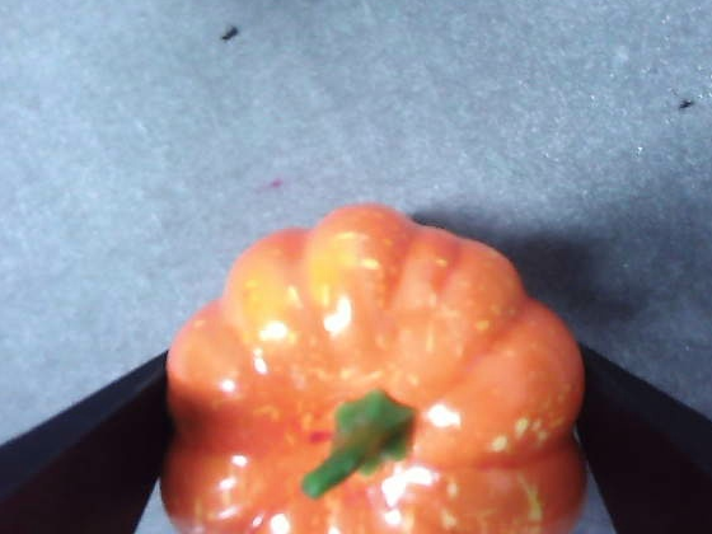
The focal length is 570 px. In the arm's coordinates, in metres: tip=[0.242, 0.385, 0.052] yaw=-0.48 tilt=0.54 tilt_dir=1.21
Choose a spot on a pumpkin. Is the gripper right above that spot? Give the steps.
Pumpkin: pixel (378, 293)
Where the gripper would land: (379, 364)
Error right in the image ≈ 0.001 m
Error up in the image ≈ 0.014 m
Image right, in the arm's axes = (cos(yaw), sin(yaw)) = (cos(-0.48), sin(-0.48)) = (0.887, -0.462)
Image up, in the arm's axes = (-sin(yaw), cos(yaw)) = (0.462, 0.887)
Move = error right × image right + error up × image up = 0.001 × (0.887, -0.462) + 0.014 × (0.462, 0.887) = (0.007, 0.012) m
New position = tip + move = (0.242, 0.385) + (0.007, 0.012) = (0.249, 0.397) m
Length of the move = √(0.007² + 0.012²) = 0.014 m
Lined up (within 0.02 m)? 0.014 < 0.02, so yes
